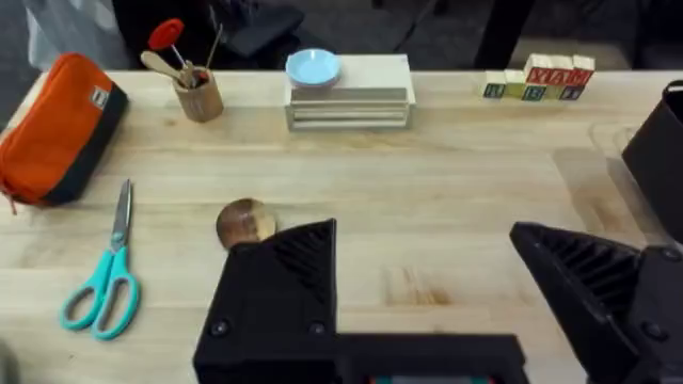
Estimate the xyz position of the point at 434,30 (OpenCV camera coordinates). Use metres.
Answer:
(0.566, -0.971, 2.279)

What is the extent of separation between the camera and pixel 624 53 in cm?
191.6

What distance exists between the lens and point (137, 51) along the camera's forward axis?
0.83 metres

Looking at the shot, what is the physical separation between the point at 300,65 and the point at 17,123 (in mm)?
429

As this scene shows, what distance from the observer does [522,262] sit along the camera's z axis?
459mm

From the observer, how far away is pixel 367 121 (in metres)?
0.57

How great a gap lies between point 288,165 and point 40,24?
0.65 m

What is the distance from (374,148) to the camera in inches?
22.07

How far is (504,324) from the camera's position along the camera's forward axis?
0.42m

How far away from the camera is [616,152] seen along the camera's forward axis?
0.56 meters

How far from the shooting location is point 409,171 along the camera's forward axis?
537 mm

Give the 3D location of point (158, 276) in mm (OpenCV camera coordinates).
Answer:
(-208, 94, 450)

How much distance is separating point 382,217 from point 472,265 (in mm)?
121

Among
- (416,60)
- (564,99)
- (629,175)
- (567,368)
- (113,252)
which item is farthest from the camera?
(416,60)

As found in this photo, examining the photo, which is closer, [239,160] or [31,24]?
[239,160]

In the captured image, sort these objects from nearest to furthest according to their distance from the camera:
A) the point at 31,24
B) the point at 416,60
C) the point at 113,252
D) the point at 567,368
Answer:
the point at 567,368 < the point at 113,252 < the point at 31,24 < the point at 416,60

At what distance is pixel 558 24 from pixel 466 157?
222.4 centimetres

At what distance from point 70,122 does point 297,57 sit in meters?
0.32

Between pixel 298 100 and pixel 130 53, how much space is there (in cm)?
49.1

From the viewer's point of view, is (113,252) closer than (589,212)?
Yes

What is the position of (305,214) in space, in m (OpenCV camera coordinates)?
(-0.042, 0.024, 0.496)

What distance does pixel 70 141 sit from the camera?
504 mm
